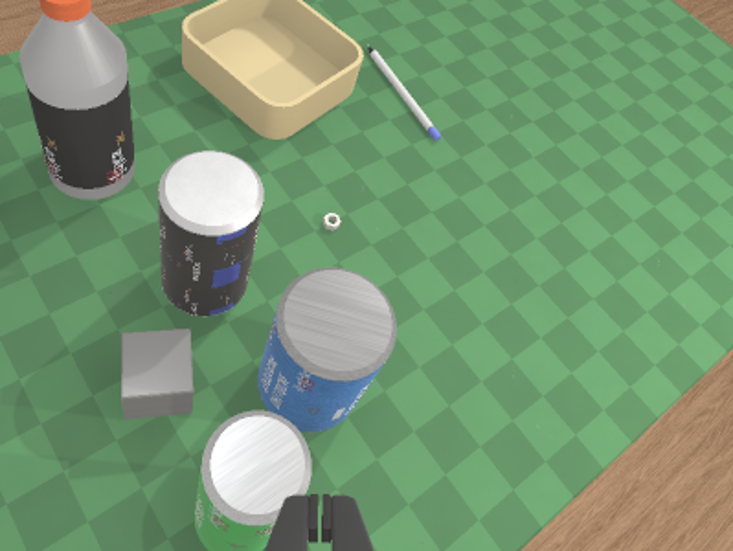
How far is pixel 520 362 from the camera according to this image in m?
0.54

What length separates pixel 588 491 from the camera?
142.9 centimetres

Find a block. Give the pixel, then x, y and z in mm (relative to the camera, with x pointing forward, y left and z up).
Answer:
(157,373), at (414, 134, -62)

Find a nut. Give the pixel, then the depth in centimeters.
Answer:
(331, 217), 55.6 centimeters

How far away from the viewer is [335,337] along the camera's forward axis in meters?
0.38

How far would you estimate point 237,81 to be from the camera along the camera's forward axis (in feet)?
1.82

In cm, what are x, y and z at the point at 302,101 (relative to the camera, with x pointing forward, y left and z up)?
(56.1, 5.7, 15.4)

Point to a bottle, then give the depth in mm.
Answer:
(79, 92), 409 mm

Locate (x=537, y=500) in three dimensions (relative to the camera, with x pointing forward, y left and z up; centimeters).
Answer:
(48.5, -11.9, -15.7)

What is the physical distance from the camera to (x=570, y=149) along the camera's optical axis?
26.54 inches

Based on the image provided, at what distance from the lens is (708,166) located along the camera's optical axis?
0.71 meters

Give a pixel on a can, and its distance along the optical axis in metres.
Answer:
(326,348), 0.379 metres

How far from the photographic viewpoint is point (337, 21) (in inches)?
27.15

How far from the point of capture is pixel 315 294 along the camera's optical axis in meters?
0.39

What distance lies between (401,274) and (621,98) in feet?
1.24
